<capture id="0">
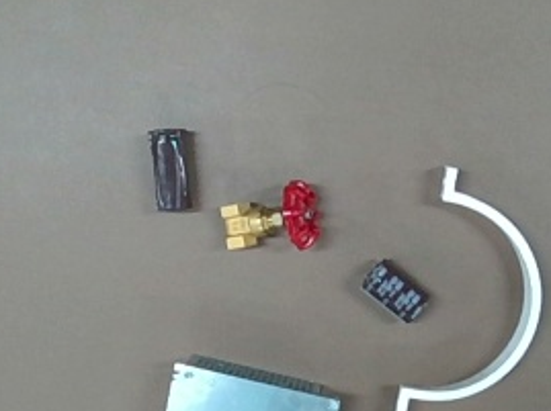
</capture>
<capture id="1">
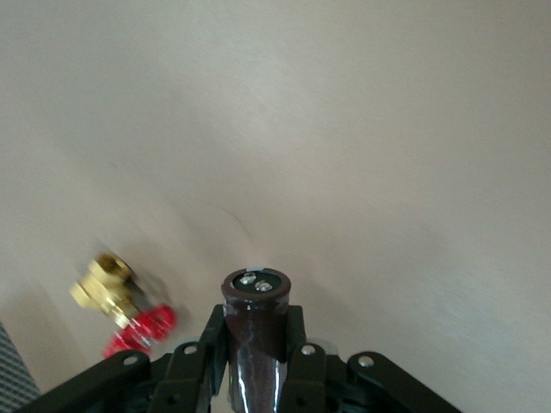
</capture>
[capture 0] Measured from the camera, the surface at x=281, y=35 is 62.2 cm away.
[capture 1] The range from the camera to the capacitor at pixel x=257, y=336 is 13.2 cm.
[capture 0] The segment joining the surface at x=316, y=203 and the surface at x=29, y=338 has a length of 26.0 cm.
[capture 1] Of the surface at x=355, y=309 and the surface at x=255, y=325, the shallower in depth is the surface at x=255, y=325.
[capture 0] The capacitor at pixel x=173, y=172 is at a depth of 61.2 cm.
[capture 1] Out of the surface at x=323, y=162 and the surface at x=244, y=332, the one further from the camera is the surface at x=323, y=162.
